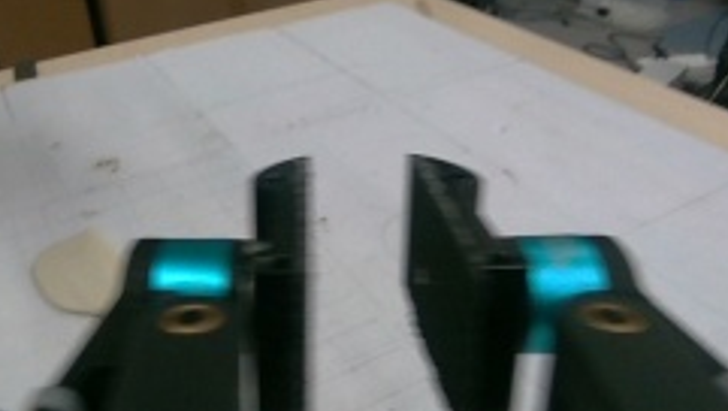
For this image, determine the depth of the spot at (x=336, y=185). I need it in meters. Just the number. 0.392
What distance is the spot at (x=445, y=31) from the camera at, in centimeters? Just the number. 60.5
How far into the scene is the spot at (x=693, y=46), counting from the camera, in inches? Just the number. 90.3
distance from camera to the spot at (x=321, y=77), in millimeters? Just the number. 524
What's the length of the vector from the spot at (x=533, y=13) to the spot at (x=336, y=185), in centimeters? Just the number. 241.7
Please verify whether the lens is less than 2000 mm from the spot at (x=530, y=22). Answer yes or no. no
